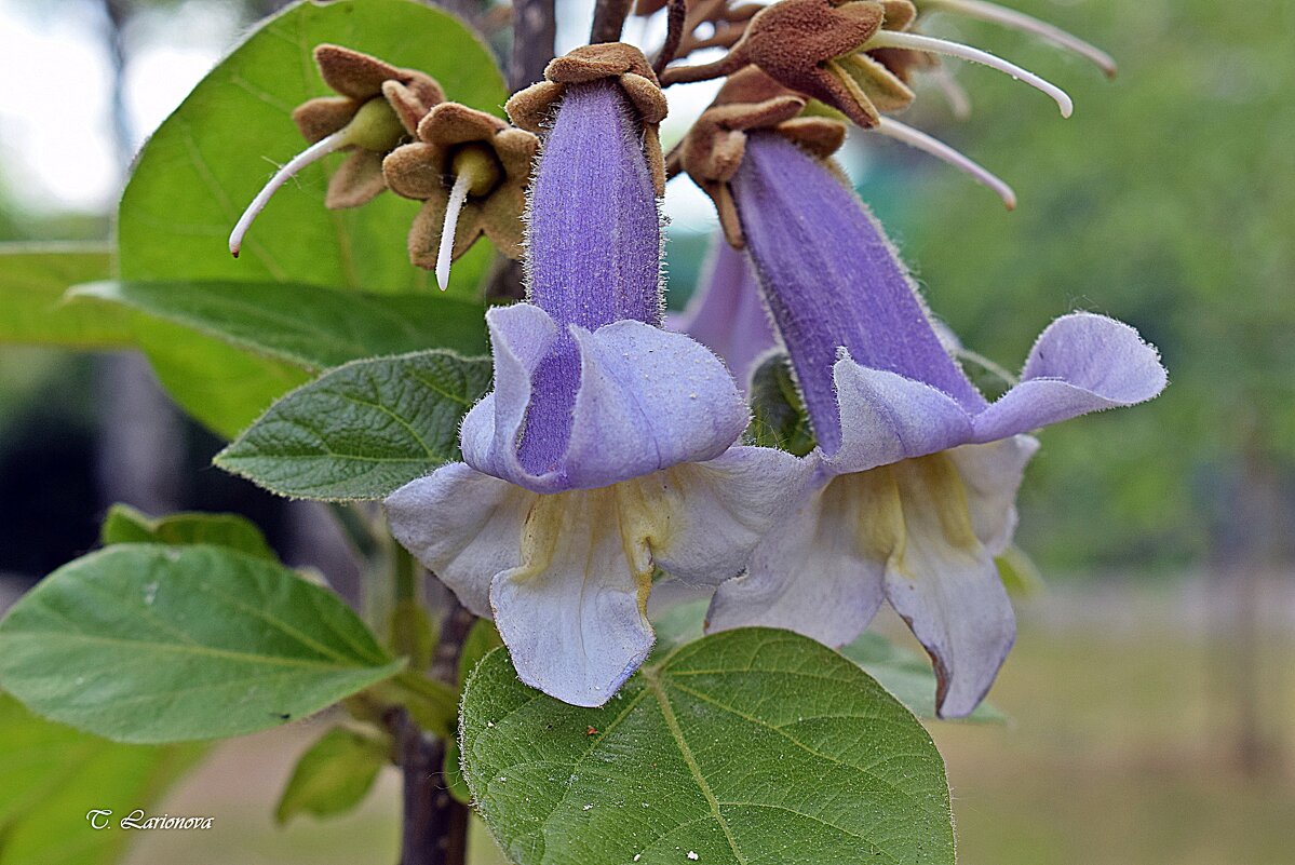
depth from camera for the brown fuzzy calyx seen at (732,131)
1) 18.8 centimetres
2) 36.1 centimetres

1

depth from camera for the flower petal seen at (607,409)
1) 14.7 centimetres
2) 22.2 centimetres

1

depth from camera for the fuzzy flower tube seen at (593,417)
1) 14.7 centimetres
2) 10.4 centimetres

1

depth from camera for the green leaf seen at (305,320)
1) 9.0 centimetres
2) 19.3 centimetres

2

Quick question, how long is the flower petal seen at (607,409)?

2.3 centimetres

i wonder if the brown fuzzy calyx seen at (732,131) is wider than 3 centimetres
1) Yes
2) No

2

How far do you reckon the brown fuzzy calyx seen at (732,131) is from the flower petal seen at (607,409)?
1) 11.7 centimetres
2) 5.1 centimetres
3) 7.8 centimetres

2

Need to know how long the fuzzy flower tube seen at (593,417) is before moving on.
1) 5.9 centimetres
2) 9.1 centimetres

1

